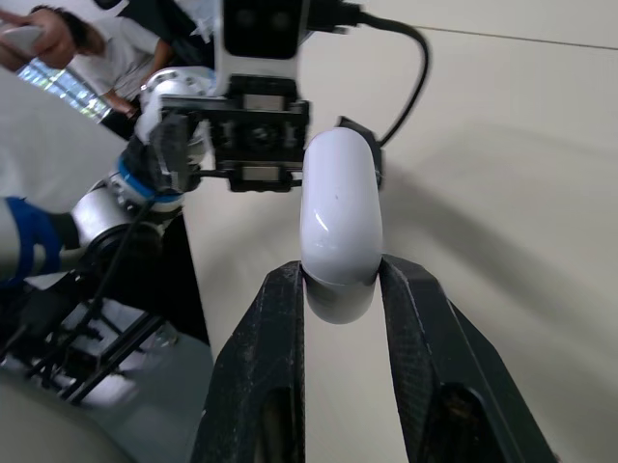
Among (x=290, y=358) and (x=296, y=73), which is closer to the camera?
(x=290, y=358)

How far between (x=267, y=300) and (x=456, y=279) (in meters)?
0.20

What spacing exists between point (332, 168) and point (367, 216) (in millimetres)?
18

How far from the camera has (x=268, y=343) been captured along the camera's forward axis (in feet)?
0.21

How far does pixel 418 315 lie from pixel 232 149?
0.16 metres

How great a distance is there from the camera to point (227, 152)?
0.21 m

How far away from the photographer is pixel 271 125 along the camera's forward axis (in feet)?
0.65

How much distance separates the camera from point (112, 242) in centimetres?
35.2

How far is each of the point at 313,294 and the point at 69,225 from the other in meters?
0.36

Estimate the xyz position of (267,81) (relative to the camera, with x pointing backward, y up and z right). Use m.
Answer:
(-0.194, 0.080, -0.021)

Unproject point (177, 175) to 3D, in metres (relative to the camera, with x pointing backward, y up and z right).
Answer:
(-0.208, 0.034, -0.073)

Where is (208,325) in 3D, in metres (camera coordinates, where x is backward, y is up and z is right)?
(-0.366, -0.088, -0.098)

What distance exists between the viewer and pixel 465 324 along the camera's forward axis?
6.8 cm

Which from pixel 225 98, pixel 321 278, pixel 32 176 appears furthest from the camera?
pixel 32 176

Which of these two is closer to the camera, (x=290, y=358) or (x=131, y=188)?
(x=290, y=358)

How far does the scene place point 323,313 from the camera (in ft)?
0.34

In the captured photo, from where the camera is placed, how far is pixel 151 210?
0.36 m

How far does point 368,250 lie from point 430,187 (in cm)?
23.4

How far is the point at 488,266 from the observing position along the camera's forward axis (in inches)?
9.27

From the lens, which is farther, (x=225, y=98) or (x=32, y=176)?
(x=32, y=176)

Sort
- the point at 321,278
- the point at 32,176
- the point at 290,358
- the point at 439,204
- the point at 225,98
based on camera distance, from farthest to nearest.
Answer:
the point at 32,176 > the point at 439,204 > the point at 225,98 > the point at 321,278 > the point at 290,358

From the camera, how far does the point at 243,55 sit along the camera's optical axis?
0.19 meters
